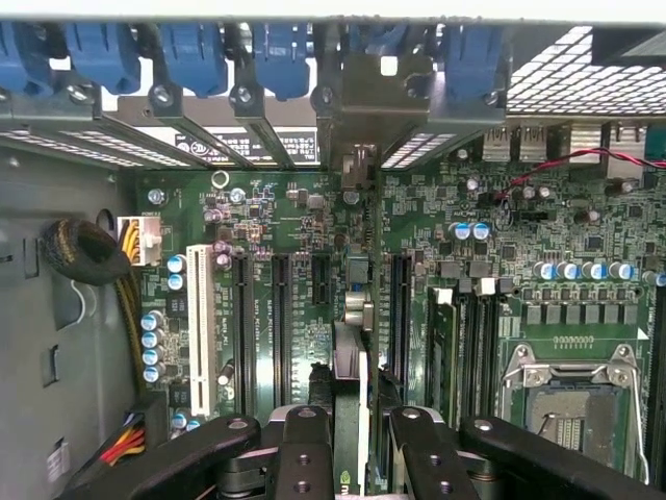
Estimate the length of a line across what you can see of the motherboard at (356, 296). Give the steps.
Actual size ~ 27.3 cm
Edges: (143, 278), (653, 323)
Size in pixels = sqrt((653 - 143)**2 + (323 - 278)**2) = 512 px
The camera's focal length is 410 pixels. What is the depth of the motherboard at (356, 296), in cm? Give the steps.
Distance from the camera = focal length * actual size / size in pixels = 410 * 27.3 / 512 = 21.9 cm
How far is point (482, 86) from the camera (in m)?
0.093
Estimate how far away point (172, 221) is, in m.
0.210
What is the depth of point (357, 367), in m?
0.134
